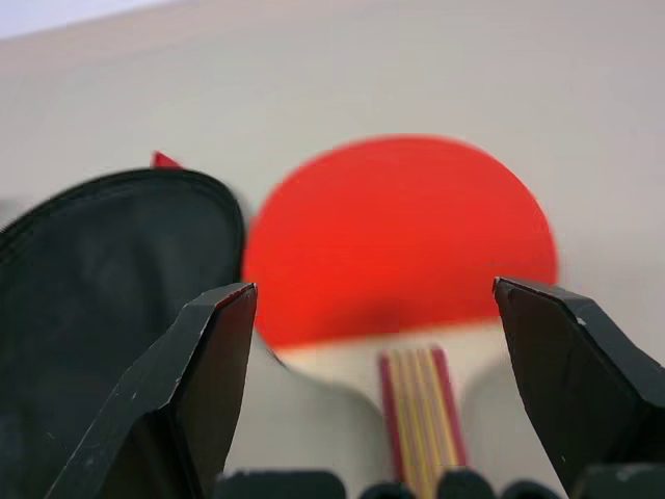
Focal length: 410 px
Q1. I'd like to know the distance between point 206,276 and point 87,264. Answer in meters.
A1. Around 0.079 m, point to point.

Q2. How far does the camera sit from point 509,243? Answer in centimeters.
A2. Somewhere near 18.6 cm.

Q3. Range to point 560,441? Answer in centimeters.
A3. I'd estimate 7.4 cm.

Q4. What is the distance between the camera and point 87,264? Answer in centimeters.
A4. It's 23.6 cm away.

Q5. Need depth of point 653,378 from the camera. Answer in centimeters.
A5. 6.0 cm or so.

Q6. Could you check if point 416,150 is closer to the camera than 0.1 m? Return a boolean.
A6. False

